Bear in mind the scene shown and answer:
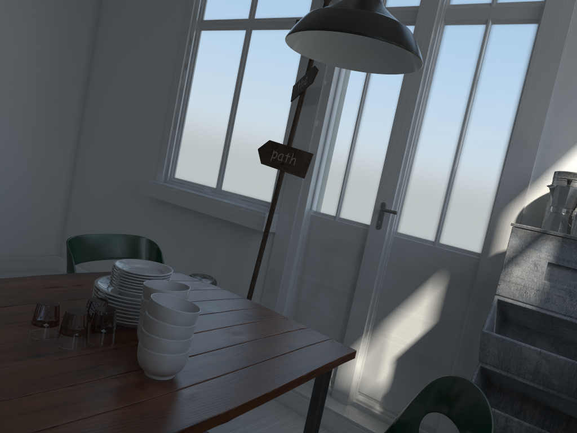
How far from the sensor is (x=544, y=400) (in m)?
2.14

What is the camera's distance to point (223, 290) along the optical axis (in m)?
2.44

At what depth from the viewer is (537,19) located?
2.73 m

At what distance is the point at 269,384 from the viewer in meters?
1.46

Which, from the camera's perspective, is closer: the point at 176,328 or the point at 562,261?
the point at 176,328

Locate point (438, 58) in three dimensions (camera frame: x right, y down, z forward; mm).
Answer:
(918, -1026, 3066)

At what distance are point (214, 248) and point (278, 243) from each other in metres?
0.67

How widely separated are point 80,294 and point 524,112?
7.77ft

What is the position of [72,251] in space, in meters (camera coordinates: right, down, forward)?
(-1.11, 0.13, 2.57)

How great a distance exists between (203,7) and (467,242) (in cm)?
304

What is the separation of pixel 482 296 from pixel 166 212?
278cm

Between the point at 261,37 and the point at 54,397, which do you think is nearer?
the point at 54,397

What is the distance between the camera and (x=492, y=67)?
9.41ft

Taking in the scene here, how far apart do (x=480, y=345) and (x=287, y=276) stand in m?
1.71

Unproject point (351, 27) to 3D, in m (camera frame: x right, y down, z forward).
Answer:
(0.26, -0.80, 2.03)

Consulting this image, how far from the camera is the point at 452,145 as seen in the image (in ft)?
9.82

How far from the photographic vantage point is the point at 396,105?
3.22 metres

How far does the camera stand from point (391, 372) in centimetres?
314

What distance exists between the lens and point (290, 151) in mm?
3399

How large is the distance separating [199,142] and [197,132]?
0.09 metres

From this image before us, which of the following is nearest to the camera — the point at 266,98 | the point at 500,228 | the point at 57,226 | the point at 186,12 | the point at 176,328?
the point at 176,328

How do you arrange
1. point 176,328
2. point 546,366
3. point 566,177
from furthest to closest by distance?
point 566,177 > point 546,366 > point 176,328

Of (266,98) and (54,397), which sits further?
(266,98)
